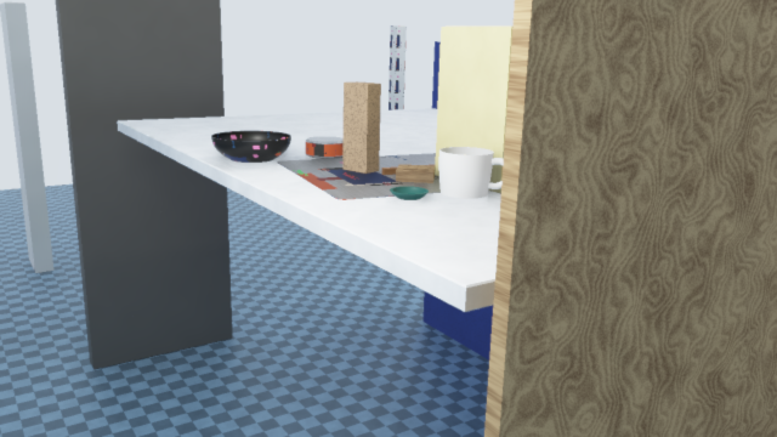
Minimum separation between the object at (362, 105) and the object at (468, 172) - 6.9 inches
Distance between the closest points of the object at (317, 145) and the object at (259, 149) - 1.4 inches
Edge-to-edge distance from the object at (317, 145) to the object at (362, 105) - 3.9 inches
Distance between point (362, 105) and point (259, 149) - 8.7 inches
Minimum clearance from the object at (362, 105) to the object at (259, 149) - 5.0 inches
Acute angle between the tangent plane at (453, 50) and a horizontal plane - 90 degrees
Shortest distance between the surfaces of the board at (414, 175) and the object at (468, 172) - 1.8 inches
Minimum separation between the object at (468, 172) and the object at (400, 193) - 1.2 inches
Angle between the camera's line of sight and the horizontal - 15 degrees
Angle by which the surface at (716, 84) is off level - 90 degrees
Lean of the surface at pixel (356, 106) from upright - 0 degrees
